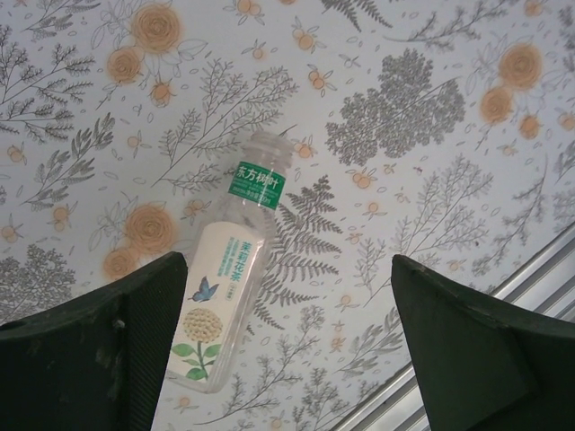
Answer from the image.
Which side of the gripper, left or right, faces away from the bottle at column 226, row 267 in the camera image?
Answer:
Right.
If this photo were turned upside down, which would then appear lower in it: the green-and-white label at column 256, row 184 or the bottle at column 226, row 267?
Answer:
The green-and-white label.
